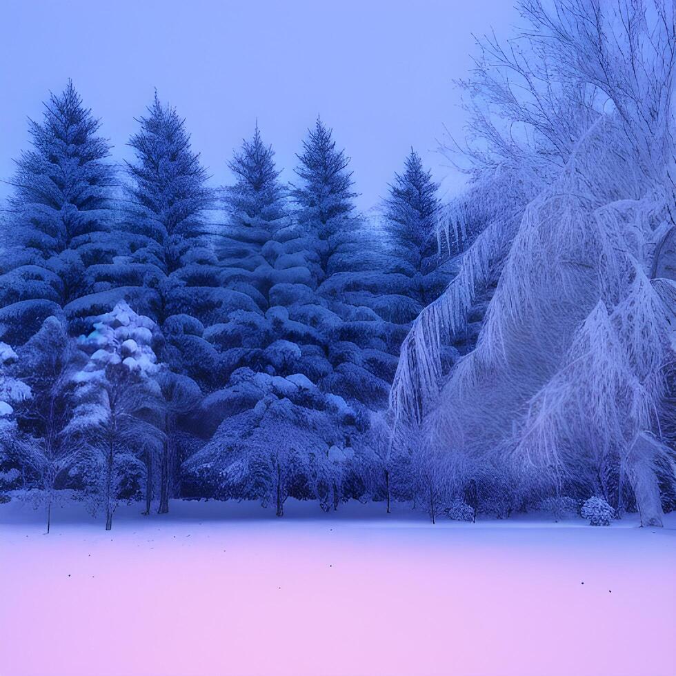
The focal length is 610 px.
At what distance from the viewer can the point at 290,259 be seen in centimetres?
1680

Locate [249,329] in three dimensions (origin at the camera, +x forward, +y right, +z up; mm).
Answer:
(16172, -2340, 228)

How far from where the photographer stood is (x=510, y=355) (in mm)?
9078

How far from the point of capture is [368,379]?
16109 millimetres

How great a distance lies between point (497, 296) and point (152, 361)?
970 cm

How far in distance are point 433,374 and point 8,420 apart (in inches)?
407

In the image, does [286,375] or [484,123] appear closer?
[484,123]

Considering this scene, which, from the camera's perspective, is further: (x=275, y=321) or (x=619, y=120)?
(x=275, y=321)

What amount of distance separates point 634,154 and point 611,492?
8997mm

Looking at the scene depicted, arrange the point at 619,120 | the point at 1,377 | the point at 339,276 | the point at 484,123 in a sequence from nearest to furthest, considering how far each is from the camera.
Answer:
the point at 619,120
the point at 484,123
the point at 1,377
the point at 339,276

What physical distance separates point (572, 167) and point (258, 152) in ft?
39.5

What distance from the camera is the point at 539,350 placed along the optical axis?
356 inches

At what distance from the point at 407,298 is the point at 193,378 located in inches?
249

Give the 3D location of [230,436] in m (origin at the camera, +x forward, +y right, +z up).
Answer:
(14.59, -2.55, -2.36)

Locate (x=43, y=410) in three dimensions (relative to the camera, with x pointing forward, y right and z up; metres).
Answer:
(14.80, -7.10, -1.74)

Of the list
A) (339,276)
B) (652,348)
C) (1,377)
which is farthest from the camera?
(339,276)

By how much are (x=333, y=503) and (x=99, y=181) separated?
1112 cm

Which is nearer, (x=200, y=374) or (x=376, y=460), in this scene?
(x=376, y=460)

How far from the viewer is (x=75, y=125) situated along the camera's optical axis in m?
17.0

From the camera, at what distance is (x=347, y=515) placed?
15578 mm

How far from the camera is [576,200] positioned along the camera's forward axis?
24.5ft

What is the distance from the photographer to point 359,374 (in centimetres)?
1612

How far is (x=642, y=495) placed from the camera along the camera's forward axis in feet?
32.8
